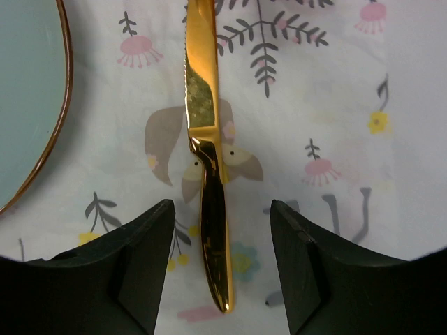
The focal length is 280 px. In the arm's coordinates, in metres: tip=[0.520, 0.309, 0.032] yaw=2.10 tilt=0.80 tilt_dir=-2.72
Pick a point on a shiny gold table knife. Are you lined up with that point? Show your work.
Shiny gold table knife: at (202, 105)
Spot straight below the gripper: (218, 200)
Offset right in the picture: about -0.009 m
Offset up in the picture: about 0.055 m
Picture right, in the arm's axes = (cos(yaw), sin(yaw)) = (cos(2.10), sin(2.10)) = (-0.505, 0.863)
Picture up, in the arm's axes = (-sin(yaw), cos(yaw)) = (-0.863, -0.505)
Move = offset right * picture right + offset up * picture up = -0.009 * (-0.505, 0.863) + 0.055 * (-0.863, -0.505) = (-0.043, -0.036) m
New position = tip + move = (0.520, 0.309) + (-0.043, -0.036) = (0.477, 0.273) m
Length of the move = sqrt((-0.043)^2 + (-0.036)^2) = 0.056 m
Lined up (within 0.02 m)? 0.056 >= 0.02, so no
